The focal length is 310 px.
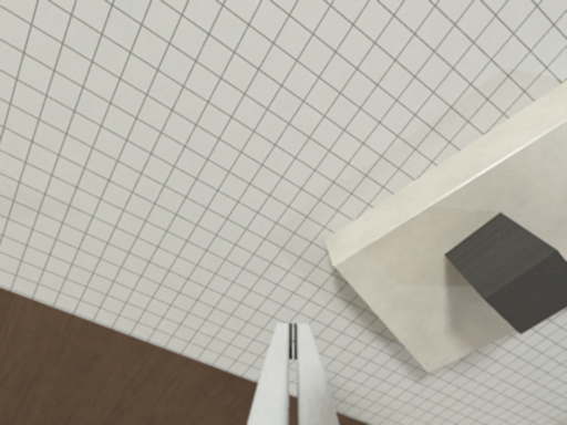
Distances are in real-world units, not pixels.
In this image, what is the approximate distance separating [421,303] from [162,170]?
21.4 cm

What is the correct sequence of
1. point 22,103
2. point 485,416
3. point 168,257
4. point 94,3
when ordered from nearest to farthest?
1. point 94,3
2. point 22,103
3. point 168,257
4. point 485,416

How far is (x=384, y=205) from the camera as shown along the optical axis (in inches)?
8.92

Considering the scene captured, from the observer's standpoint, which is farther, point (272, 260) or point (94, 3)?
point (272, 260)

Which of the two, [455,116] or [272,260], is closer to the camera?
[455,116]

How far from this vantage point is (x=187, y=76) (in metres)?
0.188

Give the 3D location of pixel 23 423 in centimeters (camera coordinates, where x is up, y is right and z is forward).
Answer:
(-114.8, -141.3, 167.3)

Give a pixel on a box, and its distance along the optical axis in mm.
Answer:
(443, 217), 200 mm

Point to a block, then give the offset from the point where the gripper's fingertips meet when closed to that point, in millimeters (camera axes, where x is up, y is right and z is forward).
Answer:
(513,271), offset (21, 124, 28)

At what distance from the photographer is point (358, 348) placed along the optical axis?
1.001 feet

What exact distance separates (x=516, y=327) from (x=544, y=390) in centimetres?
26.4

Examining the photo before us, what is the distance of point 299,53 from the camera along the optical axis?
185 millimetres

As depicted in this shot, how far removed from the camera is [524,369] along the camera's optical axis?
332 millimetres

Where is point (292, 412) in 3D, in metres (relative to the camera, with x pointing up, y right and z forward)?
(-1.131, 0.053, 1.739)

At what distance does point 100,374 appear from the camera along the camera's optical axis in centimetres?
152.5

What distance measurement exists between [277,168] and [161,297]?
0.500 ft

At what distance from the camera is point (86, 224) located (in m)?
0.230

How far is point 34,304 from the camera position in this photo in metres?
1.309

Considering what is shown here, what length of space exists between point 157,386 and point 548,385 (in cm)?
171.2
